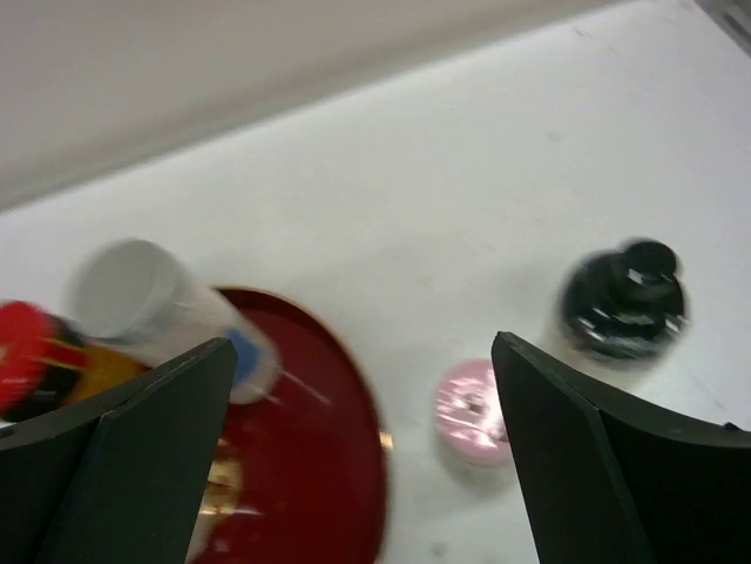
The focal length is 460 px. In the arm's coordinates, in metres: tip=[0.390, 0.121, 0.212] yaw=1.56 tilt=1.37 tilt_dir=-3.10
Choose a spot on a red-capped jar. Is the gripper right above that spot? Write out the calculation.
Red-capped jar: pixel (42, 353)
Spot straight below the gripper: (435, 446)
Offset right in the picture ≈ -0.198 m
Offset up in the picture ≈ 0.035 m
Picture right, in the arm's axes = (cos(yaw), sin(yaw)) = (cos(1.56), sin(1.56)) = (0.011, 1.000)
Picture up, in the arm's axes = (-sin(yaw), cos(yaw)) = (-1.000, 0.011)
Move = offset right · picture right + offset up · picture up = -0.198 · (0.011, 1.000) + 0.035 · (-1.000, 0.011) = (-0.037, -0.198) m
Goal = tip + move = (0.390, 0.121) + (-0.037, -0.198) = (0.353, -0.077) m
Distance to move = √((-0.037)² + (-0.198)²) = 0.201 m
Lined up (within 0.02 m)? 0.201 ≥ 0.02, so no
